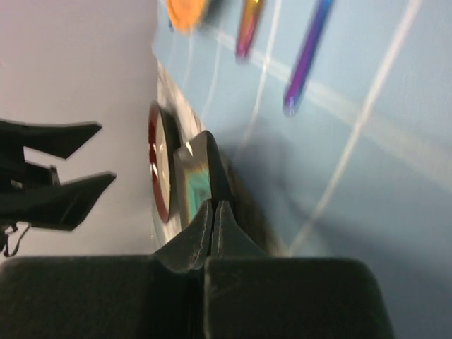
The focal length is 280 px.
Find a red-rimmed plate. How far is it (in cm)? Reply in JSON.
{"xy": [162, 121], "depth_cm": 40.2}
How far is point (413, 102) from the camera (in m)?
0.09
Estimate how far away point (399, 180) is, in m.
0.10
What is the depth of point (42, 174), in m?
0.34
